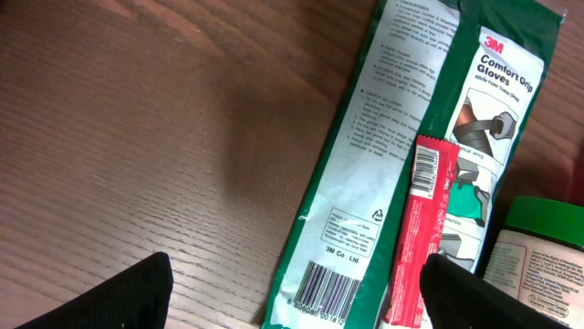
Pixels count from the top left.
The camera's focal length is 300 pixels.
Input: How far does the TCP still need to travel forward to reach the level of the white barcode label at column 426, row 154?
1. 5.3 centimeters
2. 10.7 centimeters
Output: 2.
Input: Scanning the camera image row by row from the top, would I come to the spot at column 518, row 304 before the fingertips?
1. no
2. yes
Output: 1.
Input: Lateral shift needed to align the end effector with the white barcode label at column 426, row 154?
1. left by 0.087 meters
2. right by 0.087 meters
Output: 2.
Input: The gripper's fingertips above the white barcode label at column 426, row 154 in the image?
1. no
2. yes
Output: 1.
